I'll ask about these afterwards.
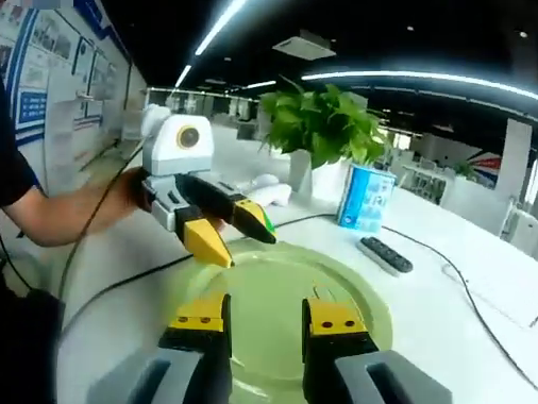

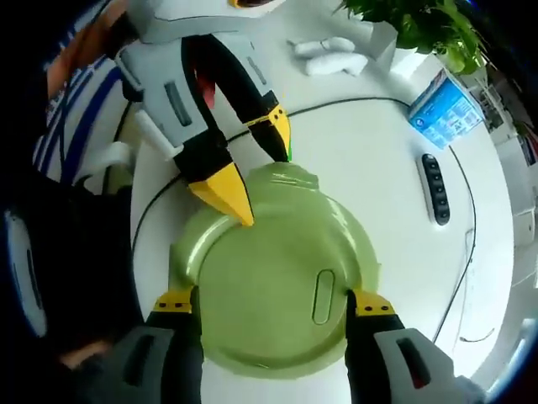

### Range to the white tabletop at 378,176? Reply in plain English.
The white tabletop at 378,176 sits 21.2 cm from the camera.

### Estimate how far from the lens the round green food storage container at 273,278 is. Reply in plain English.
The image puts the round green food storage container at 273,278 at a depth of 11.1 cm.

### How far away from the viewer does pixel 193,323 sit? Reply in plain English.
The distance from the camera to pixel 193,323 comes out to 6.7 cm.

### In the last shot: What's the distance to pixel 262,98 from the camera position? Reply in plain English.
From the look of it, pixel 262,98 is 10.9 cm from the camera.

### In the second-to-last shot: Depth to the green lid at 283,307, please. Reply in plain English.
The estimated depth of the green lid at 283,307 from the camera is 15.0 cm.

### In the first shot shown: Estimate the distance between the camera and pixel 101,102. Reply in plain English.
The camera sees pixel 101,102 at a depth of 282.1 cm.

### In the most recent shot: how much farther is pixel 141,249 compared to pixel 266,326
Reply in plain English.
Pixel 141,249 is more remote from the camera than pixel 266,326 by 8.4 cm.

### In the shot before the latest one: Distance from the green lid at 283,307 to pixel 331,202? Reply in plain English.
The 3D distance between pixel 331,202 and the green lid at 283,307 comes to 49.7 cm.

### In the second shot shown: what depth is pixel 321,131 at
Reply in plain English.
Pixel 321,131 sits 22.4 cm from the camera.

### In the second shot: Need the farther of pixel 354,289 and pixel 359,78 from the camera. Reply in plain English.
Seen from the camera, of pixel 354,289 and pixel 359,78 the further one is pixel 359,78.

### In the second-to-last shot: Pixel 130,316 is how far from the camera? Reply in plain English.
Pixel 130,316 is at a depth of 17.3 cm.

